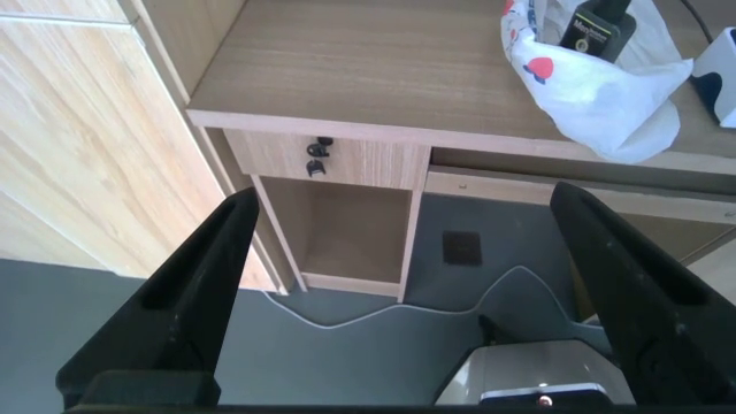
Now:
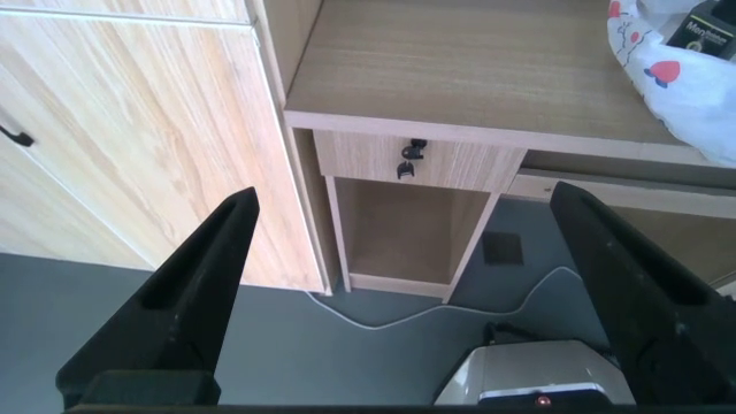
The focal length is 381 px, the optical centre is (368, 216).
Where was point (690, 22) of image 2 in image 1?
[576, 20]
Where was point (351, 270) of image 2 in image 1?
[303, 270]
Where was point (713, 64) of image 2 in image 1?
[583, 61]
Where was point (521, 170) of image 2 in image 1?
[431, 168]
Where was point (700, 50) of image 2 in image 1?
[586, 47]
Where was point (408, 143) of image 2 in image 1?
[315, 141]
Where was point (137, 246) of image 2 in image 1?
[85, 246]
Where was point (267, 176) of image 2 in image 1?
[188, 175]
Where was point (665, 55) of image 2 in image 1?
[538, 52]
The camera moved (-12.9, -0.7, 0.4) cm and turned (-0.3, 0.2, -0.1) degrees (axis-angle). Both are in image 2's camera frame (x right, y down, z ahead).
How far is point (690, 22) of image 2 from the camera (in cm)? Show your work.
In image 1: (576, 20)
Lens distortion: small
With the camera's turn undone = (576, 20) rotated by (0.3, -0.2, 0.1) degrees = (575, 18)
Disparity in x = 575 - 690 = -115 px
Pixels from centre = 575 - 368 = 207 px
Depth = (focal length * move right - pixels from centre * move ahead) / disparity = (381 * (-12.9) - 207 * 0.4) / (-115) = (-4914.9 - 82.8) / (-115) = -4997.7 / (-115) = 43.5 cm
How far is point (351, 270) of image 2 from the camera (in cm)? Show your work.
In image 1: (303, 270)
Lens distortion: small
With the camera's turn undone = (303, 270) rotated by (0.3, -0.2, 0.1) degrees = (302, 268)
Disparity in x = 302 - 351 = -49 px
Pixels from centre = 302 - 368 = -66 px
Depth = (focal length * move right - pixels from centre * move ahead) / disparity = (381 * (-12.9) - (-66) * 0.4) / (-49) = (-4914.9 - (-26.4)) / (-49) = -4888.5 / (-49) = 99.8 cm
